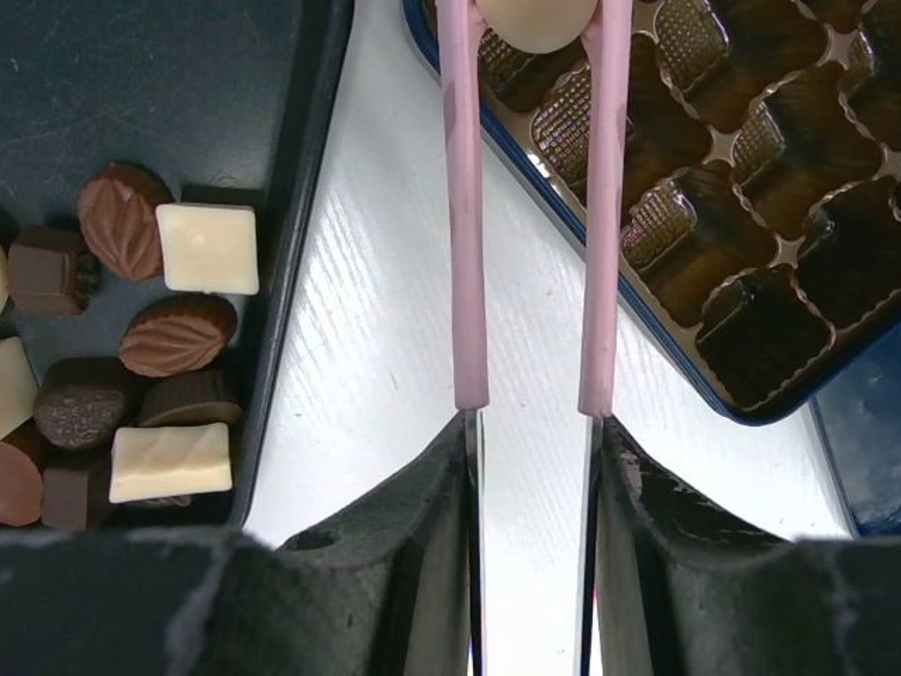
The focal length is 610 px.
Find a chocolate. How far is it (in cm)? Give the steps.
Location: (179, 334)
Edge pixels: (169, 297), (186, 371)
Size in pixels = √((186 - 169)² + (371 - 297)²) = 76 px
Real size ≈ 2.5 cm
Distance from the camera = focal length × real size / size in pixels = 610 × 2.5 / 76 = 20.1 cm
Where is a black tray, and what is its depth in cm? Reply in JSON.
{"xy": [183, 88], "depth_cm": 18.2}
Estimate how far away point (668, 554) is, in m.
0.062
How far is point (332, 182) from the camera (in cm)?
20.3
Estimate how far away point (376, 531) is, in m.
0.076
